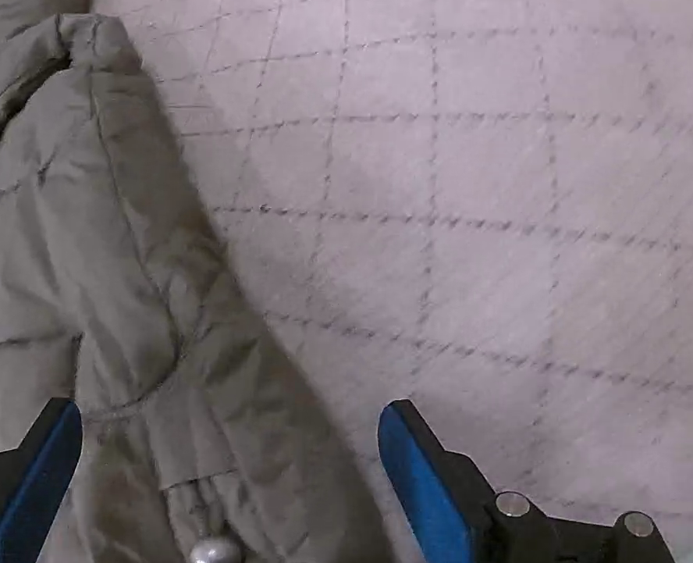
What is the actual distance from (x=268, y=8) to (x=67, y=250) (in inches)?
4.83

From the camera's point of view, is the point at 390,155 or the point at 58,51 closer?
the point at 390,155

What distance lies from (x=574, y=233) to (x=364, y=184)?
0.057 meters

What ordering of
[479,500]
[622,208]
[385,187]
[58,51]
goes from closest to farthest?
[479,500] < [622,208] < [385,187] < [58,51]

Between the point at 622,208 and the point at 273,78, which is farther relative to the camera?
the point at 273,78

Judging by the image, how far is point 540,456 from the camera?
93 mm

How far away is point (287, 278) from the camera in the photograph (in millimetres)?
129

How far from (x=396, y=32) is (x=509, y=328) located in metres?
0.097

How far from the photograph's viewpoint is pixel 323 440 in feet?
0.377

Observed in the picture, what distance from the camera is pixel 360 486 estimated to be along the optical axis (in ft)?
0.371

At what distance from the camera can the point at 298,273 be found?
128 mm

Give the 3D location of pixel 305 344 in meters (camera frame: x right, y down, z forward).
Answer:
(-0.010, 0.016, 0.122)

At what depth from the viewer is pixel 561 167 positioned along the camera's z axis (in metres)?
0.106

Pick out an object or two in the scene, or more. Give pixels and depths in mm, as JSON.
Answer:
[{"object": "cover", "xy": [549, 90], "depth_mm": 111}]

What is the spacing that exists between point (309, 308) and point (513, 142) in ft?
0.222

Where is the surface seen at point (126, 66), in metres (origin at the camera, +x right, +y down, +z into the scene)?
(-0.092, -0.095, 0.178)

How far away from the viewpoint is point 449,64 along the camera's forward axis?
0.415 feet

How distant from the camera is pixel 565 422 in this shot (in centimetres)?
9.3
